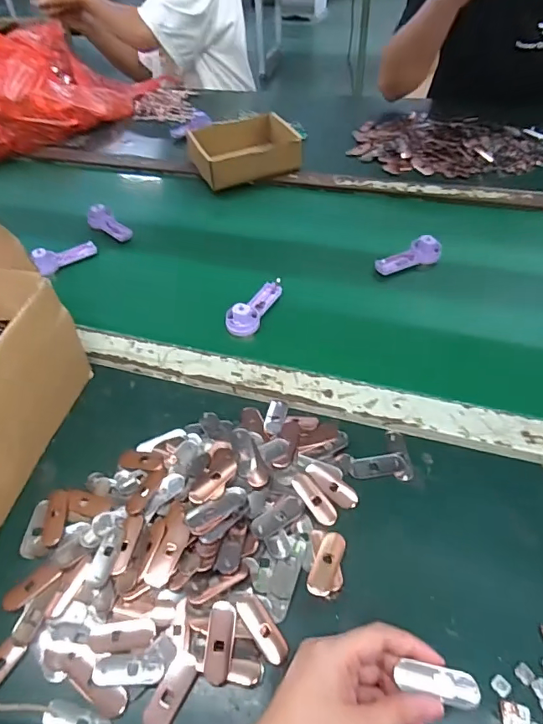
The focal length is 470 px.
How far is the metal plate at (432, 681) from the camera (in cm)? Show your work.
Opposite edges: (393, 673), (481, 696)
Actual span ≈ 5.7 cm
Span in the image = √((481 − 393)² + (696 − 673)²) = 91 px
Distance = focal length × actual span / span in the image = 470 × 5.7 / 91 = 29.4 cm
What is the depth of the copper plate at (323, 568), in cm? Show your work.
Opposite edges: (329, 532), (323, 598)
Actual span ≈ 5.4 cm
Span in the image = √((329 − 323)² + (598 − 532)²) = 66 px
Distance = focal length × actual span / span in the image = 470 × 5.4 / 66 = 38.5 cm
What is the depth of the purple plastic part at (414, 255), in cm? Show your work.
Opposite edges: (374, 264), (441, 246)
Actual span ≈ 9.3 cm
Span in the image = √((441 − 374)² + (264 − 246)²) = 69 px
Distance = focal length × actual span / span in the image = 470 × 9.3 / 69 = 63.3 cm
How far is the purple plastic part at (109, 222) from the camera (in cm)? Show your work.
Opposite edges: (89, 207), (127, 242)
Actual span ≈ 7.9 cm
Span in the image = √((127 − 89)² + (242 − 207)²) = 52 px
Distance = focal length × actual span / span in the image = 470 × 7.9 / 52 = 71.4 cm
